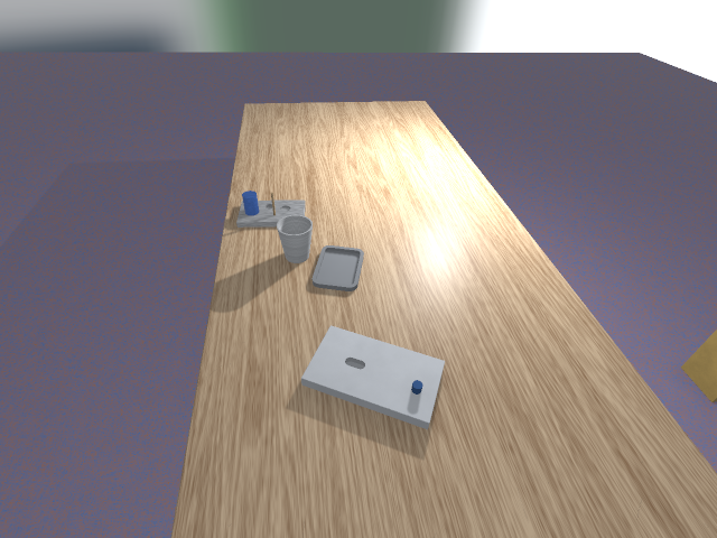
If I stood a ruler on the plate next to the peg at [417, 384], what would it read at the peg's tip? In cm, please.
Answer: 1.3
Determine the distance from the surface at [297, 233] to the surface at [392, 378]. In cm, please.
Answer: 36.2
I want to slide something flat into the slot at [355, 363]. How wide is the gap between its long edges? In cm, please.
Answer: 1.5
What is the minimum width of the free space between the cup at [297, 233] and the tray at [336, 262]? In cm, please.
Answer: 2.1
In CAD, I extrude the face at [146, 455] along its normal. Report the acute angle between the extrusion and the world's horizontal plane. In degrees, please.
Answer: 90
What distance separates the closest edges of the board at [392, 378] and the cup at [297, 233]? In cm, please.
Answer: 18.2
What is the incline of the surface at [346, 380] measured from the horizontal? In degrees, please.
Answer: 0
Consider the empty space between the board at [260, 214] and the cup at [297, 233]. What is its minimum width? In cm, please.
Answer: 7.6
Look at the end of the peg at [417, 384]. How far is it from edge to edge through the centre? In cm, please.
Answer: 1.4
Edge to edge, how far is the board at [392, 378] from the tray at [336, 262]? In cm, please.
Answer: 10.0
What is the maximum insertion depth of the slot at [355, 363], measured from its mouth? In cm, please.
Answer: 1.0
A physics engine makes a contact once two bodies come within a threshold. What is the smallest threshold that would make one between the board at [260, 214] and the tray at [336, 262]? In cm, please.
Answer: 9.6
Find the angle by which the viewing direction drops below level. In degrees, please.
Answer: 41
